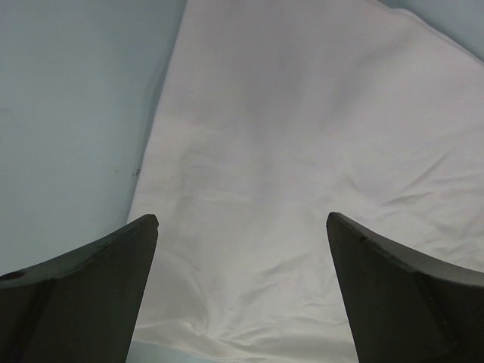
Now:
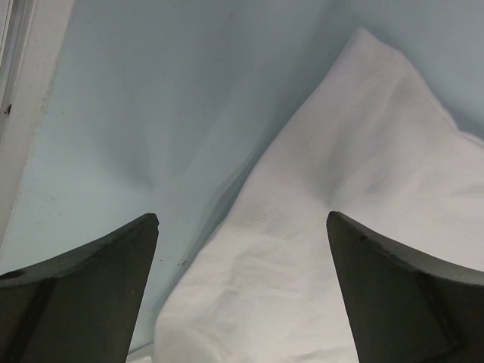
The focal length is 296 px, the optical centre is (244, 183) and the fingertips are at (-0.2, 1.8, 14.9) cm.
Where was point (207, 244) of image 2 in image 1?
[149, 142]
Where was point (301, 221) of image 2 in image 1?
[230, 107]
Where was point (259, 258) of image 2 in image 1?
[201, 155]
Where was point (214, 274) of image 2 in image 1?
[165, 179]
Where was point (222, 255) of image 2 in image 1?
[167, 156]
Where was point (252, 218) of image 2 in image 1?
[184, 106]
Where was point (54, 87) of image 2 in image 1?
out of view
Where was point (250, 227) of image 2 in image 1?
[183, 117]
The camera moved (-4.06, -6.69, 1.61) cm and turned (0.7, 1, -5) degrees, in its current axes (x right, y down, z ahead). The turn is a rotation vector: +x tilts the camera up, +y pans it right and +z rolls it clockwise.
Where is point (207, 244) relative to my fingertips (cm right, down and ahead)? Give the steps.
In image 1: (149, 142)
Lens distortion: small
Without the rotation = (149, 142) rotated by (-0.7, -1, 5) degrees = (147, 137)
Shift in y = 137 - 244 = -107 px
Pixels from centre = 137 - 183 = -46 px
Depth = (focal length * move down - pixels from centre * move ahead) / shift = (296 * (-6.69) - (-46) * 1.61) / (-107) = (-1980.24 - (-74.06)) / (-107) = -1906.18 / (-107) = 17.8 cm
Right of the camera = (x - centre x) * depth / focal length = (207 - 244) * 17.8 / 296 = -2.2 cm
Down from the camera = (y - centre y) * depth / focal length = (244 - 183) * 17.8 / 296 = 3.7 cm
From the fingertips = (right, down, depth) - fingertips = (-2.2, 3.7, 17.8) - (-0.2, 1.8, 14.9) = (-2.0, 1.9, 2.9) cm
Between the fingers? no
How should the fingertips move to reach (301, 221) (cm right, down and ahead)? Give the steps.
In image 1: (230, 107)
Lens distortion: small
Without the rotation = (230, 107) rotated by (-0.7, -1, 5) degrees = (231, 110)
Shift in y = 110 - 221 = -111 px
Pixels from centre = 110 - 183 = -73 px
Depth = (focal length * move down - pixels from centre * move ahead) / shift = (296 * (-6.69) - (-73) * 1.61) / (-111) = (-1980.24 - (-117.53)) / (-111) = -1862.71 / (-111) = 16.8 cm
Right of the camera = (x - centre x) * depth / focal length = (301 - 244) * 16.8 / 296 = 3.2 cm
Down from the camera = (y - centre y) * depth / focal length = (221 - 183) * 16.8 / 296 = 2.2 cm
From the fingertips = (right, down, depth) - fingertips = (3.2, 2.2, 16.8) - (-0.2, 1.8, 14.9) = (3.4, 0.4, 1.9) cm
Between the fingers? maybe
